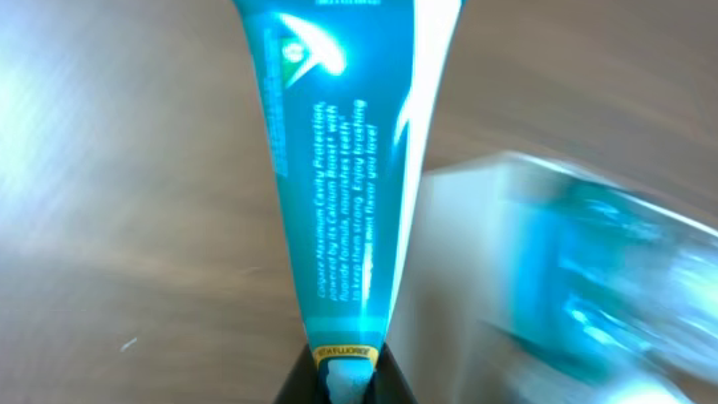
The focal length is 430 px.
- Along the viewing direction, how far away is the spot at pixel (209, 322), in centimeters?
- approx. 24.0 centimeters
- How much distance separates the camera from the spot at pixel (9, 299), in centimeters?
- approx. 21.0 centimeters
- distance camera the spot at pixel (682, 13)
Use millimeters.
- approx. 375 millimeters
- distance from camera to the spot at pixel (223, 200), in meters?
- approx. 0.246 meters
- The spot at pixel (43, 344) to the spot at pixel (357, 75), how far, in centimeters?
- approx. 23.6 centimeters
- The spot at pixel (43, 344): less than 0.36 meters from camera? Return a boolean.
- true
